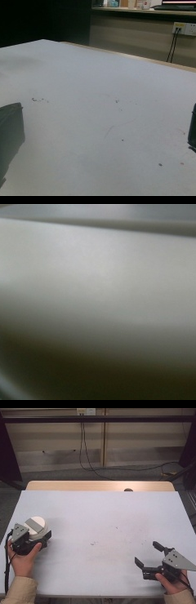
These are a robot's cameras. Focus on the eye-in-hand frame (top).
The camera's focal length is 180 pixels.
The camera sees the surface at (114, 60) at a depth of 459 mm.
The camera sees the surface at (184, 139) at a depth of 209 mm.
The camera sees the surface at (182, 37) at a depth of 1358 mm.
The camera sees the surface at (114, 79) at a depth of 356 mm.
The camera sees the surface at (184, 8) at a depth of 1278 mm.
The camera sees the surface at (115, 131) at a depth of 218 mm.
